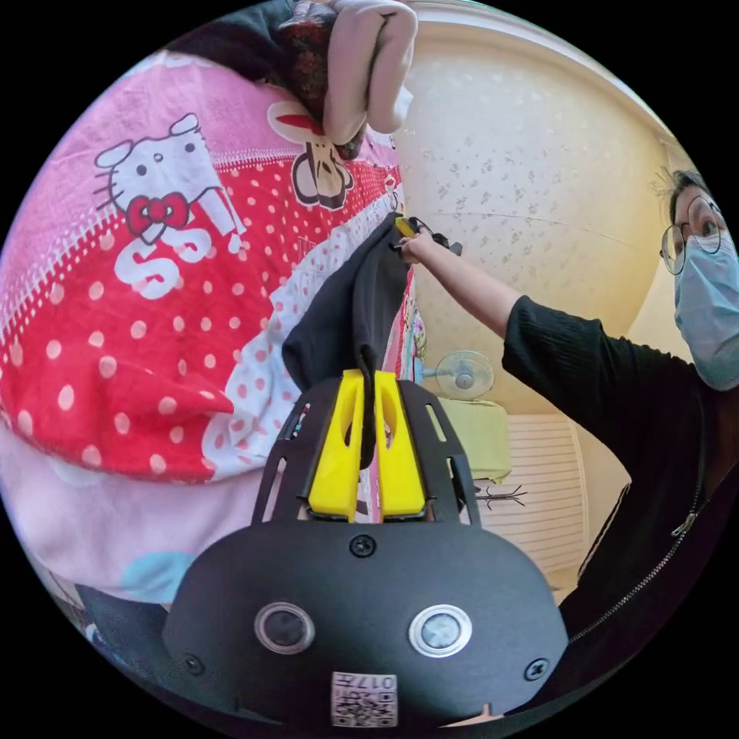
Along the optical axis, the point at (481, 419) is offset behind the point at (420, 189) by 1.57m.
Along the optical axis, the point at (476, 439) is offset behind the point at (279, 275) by 2.38m.
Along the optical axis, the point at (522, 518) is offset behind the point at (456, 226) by 0.71m.
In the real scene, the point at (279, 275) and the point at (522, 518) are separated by 3.32m, point to point.
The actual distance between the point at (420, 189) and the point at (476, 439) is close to 2.74m.
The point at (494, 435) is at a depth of 2.60m.
